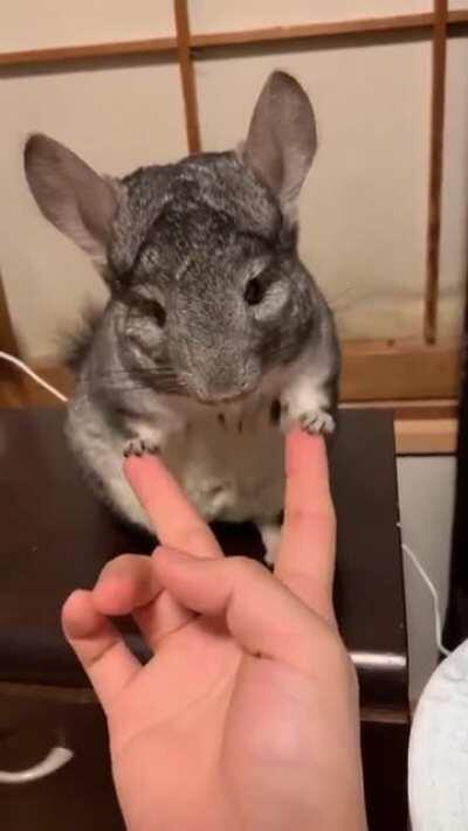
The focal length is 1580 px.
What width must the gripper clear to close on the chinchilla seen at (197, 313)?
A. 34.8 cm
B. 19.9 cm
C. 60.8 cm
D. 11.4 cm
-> D
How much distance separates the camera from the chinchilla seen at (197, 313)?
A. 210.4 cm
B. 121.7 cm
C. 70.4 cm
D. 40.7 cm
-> C
